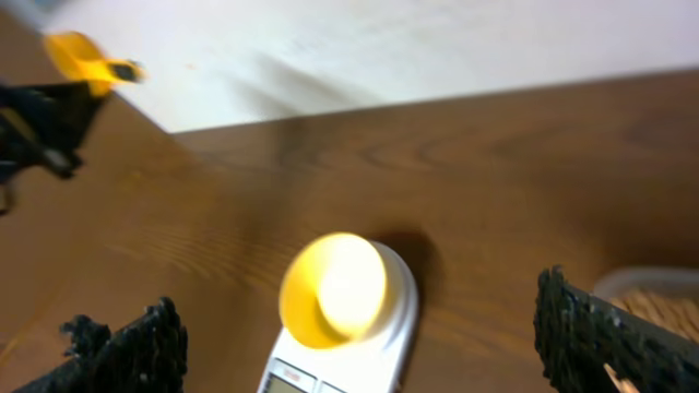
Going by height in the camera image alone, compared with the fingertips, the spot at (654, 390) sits lower.
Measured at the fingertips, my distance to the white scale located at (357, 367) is 29.5 centimeters.
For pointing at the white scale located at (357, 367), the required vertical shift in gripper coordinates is down.
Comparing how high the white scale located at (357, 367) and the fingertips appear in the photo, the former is lower.
